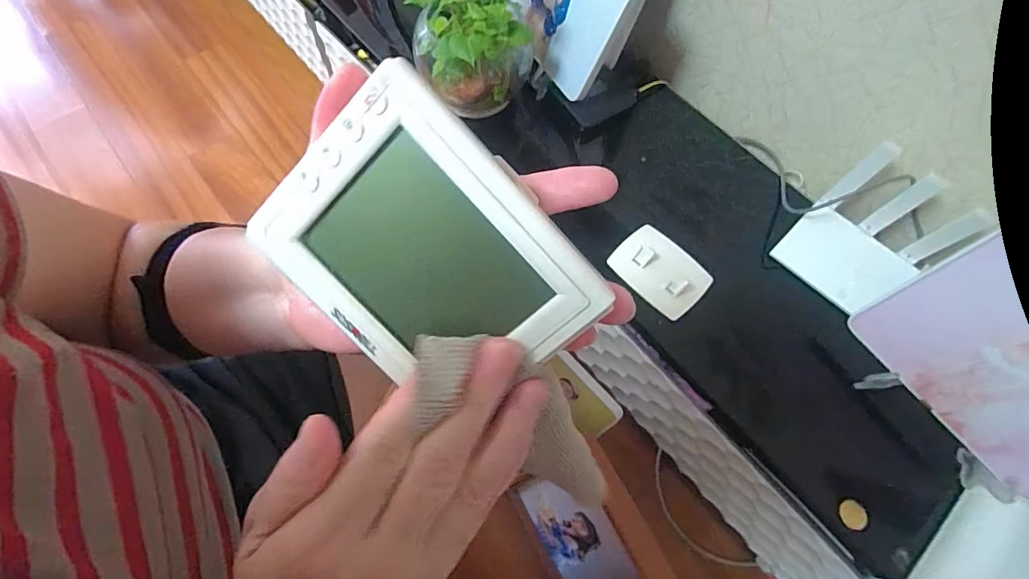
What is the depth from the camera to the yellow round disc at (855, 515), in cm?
52.1
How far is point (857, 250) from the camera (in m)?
0.526
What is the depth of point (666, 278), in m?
0.612
